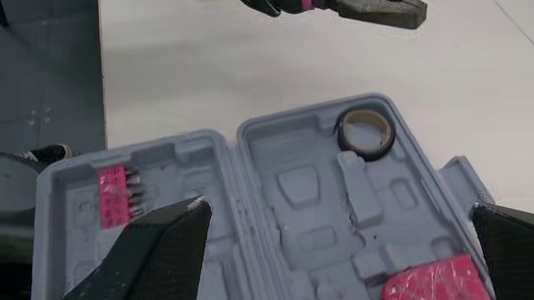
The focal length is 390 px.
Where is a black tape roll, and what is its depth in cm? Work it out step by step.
Location: (354, 116)
Edges: (338, 135), (395, 135)
Apparent size = 395 - 338 = 57 px
Real size ~ 4.2 cm
Depth = focal length * real size / apparent size = 390 * 4.2 / 57 = 28.7 cm
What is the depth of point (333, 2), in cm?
18.9
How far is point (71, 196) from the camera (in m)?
0.252
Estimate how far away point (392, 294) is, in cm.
21.5
